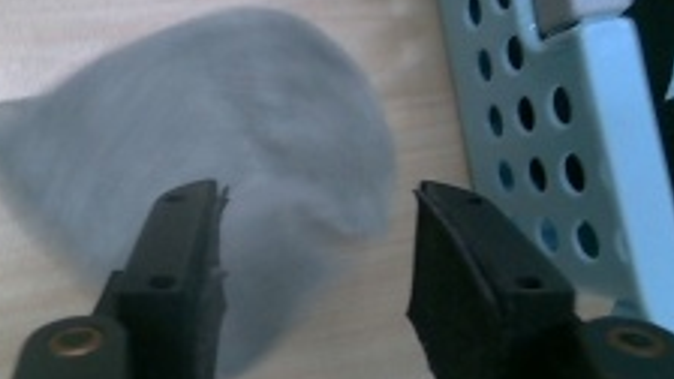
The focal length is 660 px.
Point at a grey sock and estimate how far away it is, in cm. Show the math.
Pixel: (221, 133)
Endpoints: (83, 276), (323, 35)
Size in pixels = √((323 − 83)² + (276 − 35)²) = 340 px
Physical size ≈ 9.5 cm
Distance from the camera = focal length × physical size / size in pixels = 660 × 9.5 / 340 = 18.4 cm
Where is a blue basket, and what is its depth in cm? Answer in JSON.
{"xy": [522, 58], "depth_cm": 15.7}
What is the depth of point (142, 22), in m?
0.179
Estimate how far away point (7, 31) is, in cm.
17.3
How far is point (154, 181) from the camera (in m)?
0.176
